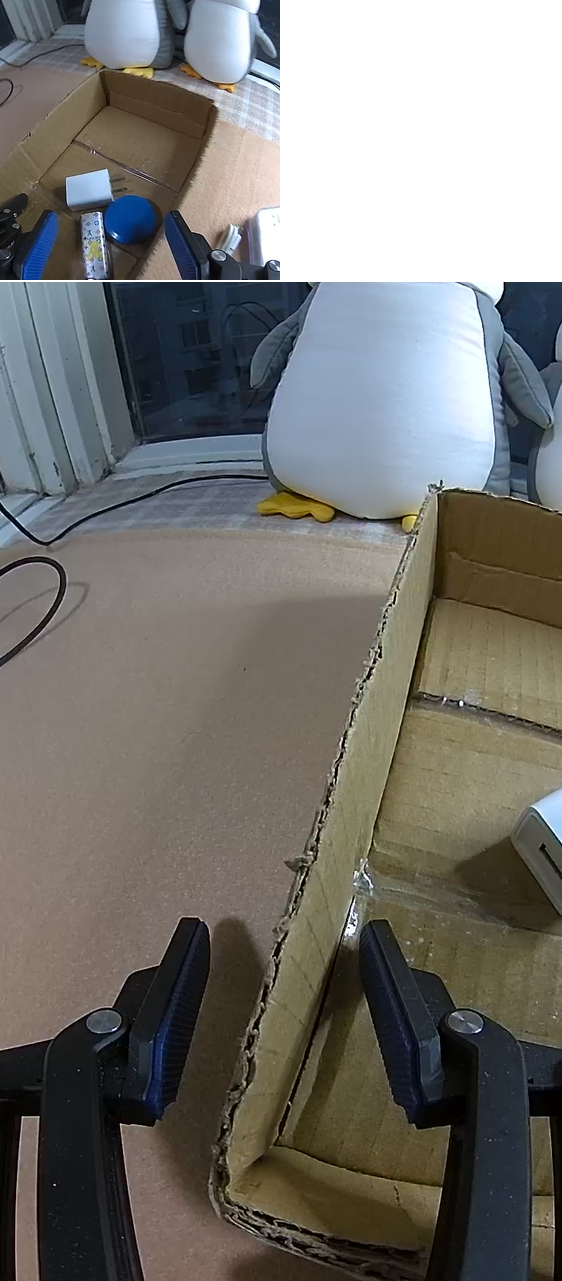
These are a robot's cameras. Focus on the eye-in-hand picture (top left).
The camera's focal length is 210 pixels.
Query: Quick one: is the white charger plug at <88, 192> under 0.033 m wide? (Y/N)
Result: N
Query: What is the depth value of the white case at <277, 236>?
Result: Approx. 0.150 m
